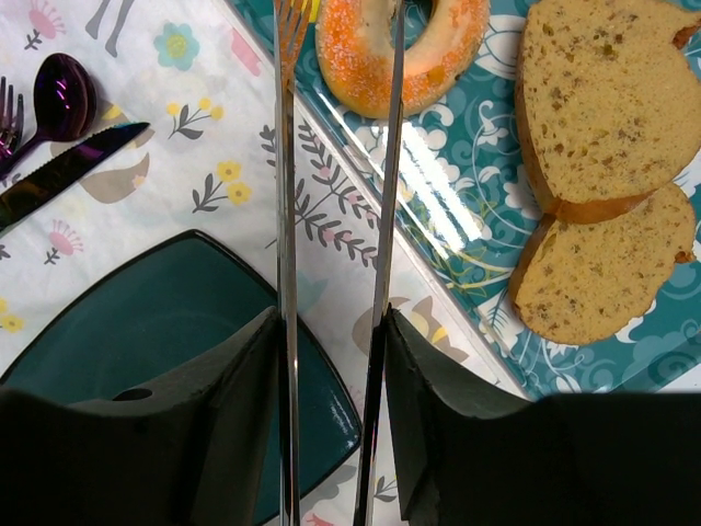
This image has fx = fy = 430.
### In the camera's view, which way, left or right, should the bread seen at (609, 90) be pushed to move it away from the gripper? Answer in JSON.
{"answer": "right"}

### If a hook dragged the bread seen at (609, 90) horizontally until it reached the nearer side edge of the picture, would it move left or right? Answer in JSON.
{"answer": "right"}

